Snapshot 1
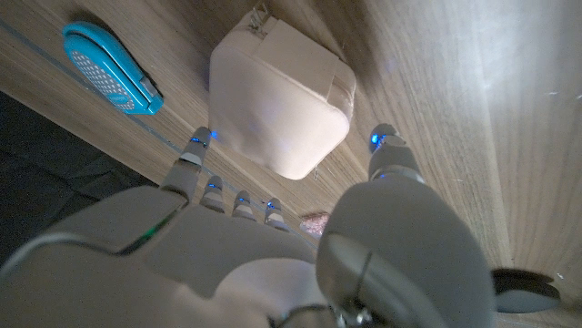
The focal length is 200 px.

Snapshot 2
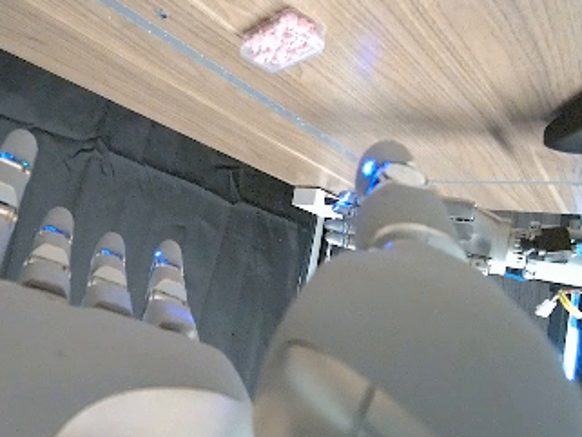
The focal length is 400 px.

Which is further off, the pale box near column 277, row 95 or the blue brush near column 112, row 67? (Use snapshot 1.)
The blue brush.

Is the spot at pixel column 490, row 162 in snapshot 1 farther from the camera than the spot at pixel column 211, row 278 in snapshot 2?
No.

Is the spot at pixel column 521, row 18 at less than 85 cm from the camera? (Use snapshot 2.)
Yes.

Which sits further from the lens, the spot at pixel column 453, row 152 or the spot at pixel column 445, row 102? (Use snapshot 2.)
The spot at pixel column 453, row 152.

